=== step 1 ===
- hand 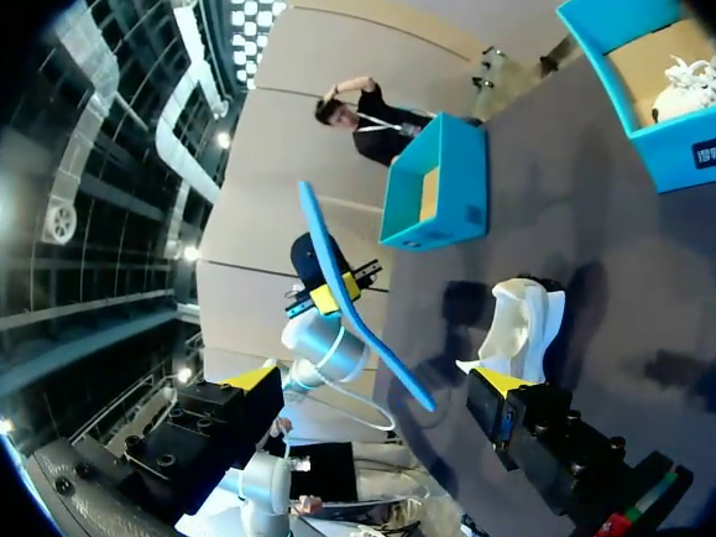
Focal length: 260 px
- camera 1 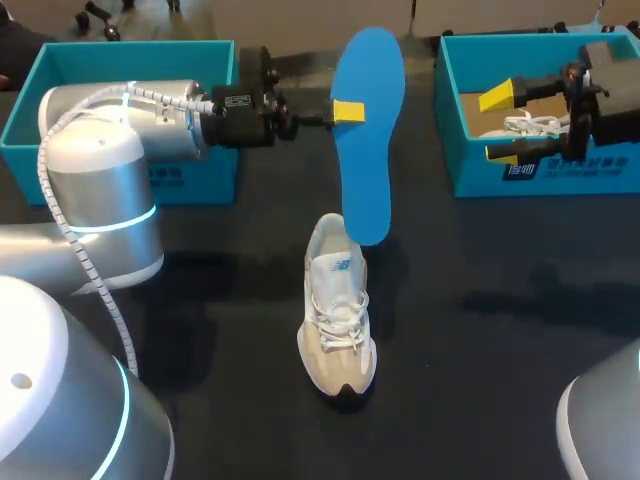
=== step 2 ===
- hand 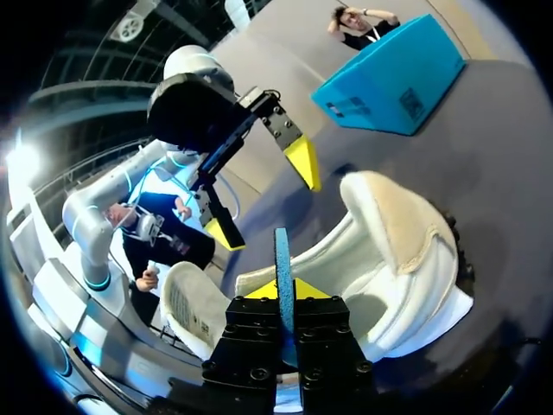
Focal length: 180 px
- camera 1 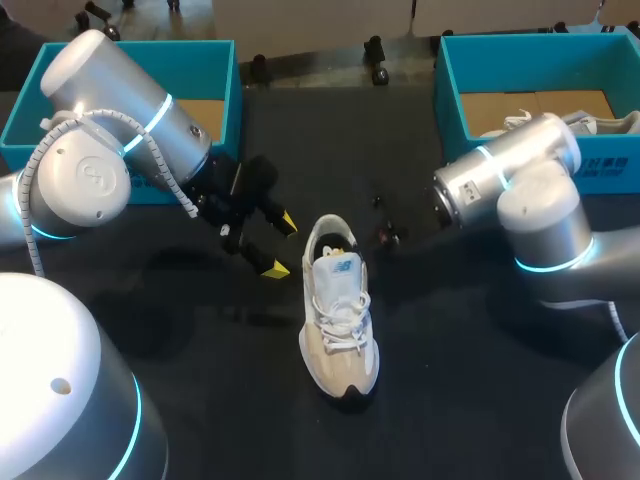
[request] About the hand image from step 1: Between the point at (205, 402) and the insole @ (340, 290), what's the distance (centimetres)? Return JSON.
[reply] {"value_cm": 13.8}
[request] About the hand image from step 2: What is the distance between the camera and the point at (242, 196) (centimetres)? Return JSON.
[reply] {"value_cm": 204.9}
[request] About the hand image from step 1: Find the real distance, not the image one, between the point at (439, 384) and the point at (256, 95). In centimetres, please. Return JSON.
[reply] {"value_cm": 220.4}
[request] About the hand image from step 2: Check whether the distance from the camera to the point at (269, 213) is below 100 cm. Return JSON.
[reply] {"value": true}
